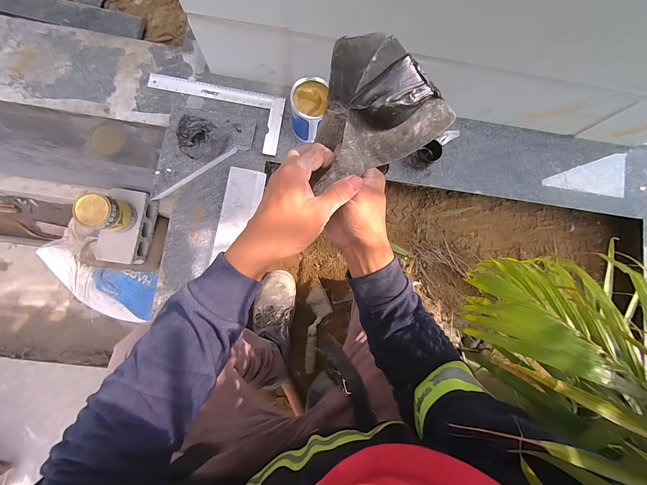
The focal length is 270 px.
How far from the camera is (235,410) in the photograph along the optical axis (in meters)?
0.361

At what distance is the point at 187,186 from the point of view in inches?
27.98

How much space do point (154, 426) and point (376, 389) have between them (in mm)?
360

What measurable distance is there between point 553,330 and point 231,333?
30.7cm

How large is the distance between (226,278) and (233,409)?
0.743 feet

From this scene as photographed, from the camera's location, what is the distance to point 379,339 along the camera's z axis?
0.352 metres

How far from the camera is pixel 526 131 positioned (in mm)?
802

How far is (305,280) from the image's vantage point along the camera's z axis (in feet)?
2.549

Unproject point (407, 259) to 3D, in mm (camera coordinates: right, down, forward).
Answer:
(250, 50, 819)

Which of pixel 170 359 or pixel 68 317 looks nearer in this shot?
pixel 170 359

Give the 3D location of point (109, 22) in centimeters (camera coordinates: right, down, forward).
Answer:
(-66.3, -68.3, 85.0)

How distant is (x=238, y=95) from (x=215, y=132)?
12.8 cm

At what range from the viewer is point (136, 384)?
22.2cm

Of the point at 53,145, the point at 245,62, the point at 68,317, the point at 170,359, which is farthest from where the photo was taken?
the point at 68,317

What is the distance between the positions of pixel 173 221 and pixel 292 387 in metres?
0.545

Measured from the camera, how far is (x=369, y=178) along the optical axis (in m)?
0.311

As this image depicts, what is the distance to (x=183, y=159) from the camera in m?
0.691

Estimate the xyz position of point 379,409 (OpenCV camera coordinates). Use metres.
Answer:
(0.094, 0.281, 0.462)

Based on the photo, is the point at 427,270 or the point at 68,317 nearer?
the point at 427,270

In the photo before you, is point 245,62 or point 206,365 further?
point 245,62

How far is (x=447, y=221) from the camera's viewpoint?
869 mm

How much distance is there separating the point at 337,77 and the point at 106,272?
185.0 cm

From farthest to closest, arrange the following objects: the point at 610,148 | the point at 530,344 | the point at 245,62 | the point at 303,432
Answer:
the point at 610,148, the point at 245,62, the point at 303,432, the point at 530,344
